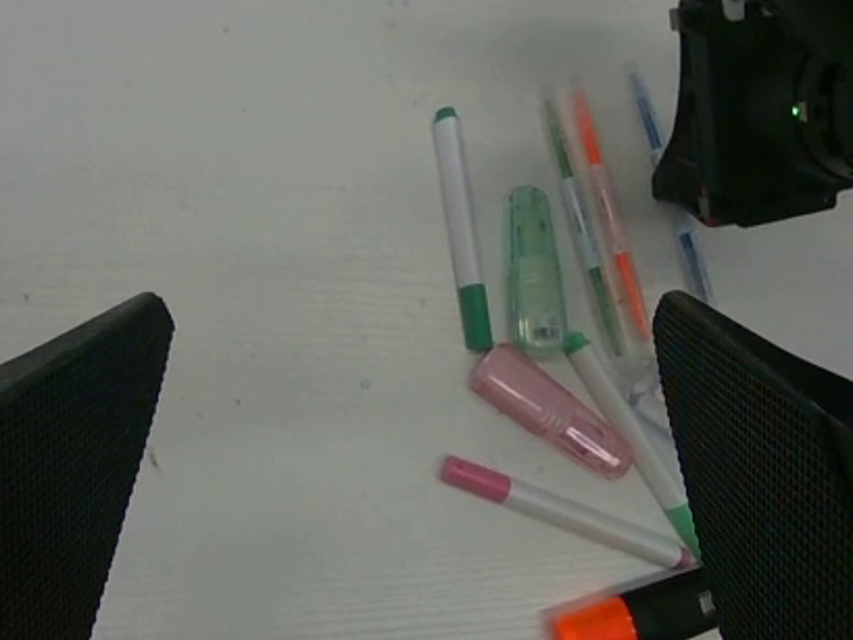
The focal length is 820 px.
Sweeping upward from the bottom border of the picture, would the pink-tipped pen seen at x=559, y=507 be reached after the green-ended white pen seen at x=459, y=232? no
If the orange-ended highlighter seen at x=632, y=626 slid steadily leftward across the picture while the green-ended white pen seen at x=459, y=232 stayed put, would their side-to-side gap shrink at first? yes
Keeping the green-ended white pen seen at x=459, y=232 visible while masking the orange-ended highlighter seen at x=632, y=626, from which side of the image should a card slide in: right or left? right
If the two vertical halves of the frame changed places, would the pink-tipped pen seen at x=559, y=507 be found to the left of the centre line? yes
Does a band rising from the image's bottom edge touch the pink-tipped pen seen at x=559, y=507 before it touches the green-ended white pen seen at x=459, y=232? yes
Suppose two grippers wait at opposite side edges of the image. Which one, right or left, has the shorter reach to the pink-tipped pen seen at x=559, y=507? right
